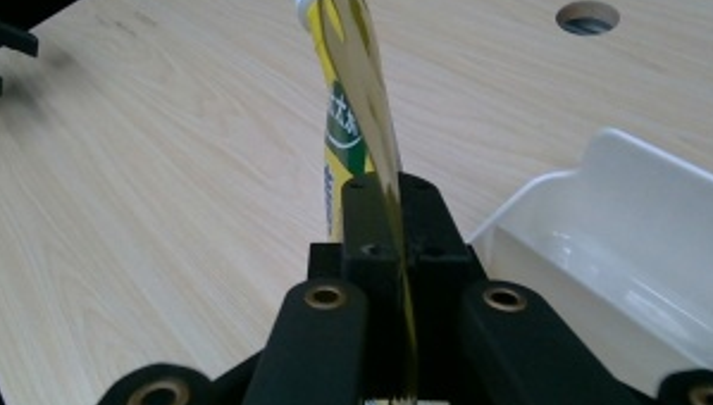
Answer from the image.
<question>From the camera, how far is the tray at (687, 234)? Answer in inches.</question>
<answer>Approximately 10.0 in.</answer>
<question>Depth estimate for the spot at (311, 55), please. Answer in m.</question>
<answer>Approximately 0.482 m.</answer>
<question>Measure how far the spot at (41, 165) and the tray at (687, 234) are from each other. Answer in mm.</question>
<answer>Approximately 499 mm.</answer>
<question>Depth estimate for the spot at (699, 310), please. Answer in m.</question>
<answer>Approximately 0.276 m.</answer>
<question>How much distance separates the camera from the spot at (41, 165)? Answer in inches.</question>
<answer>Approximately 18.3 in.</answer>
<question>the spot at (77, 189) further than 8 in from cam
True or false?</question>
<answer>True.</answer>
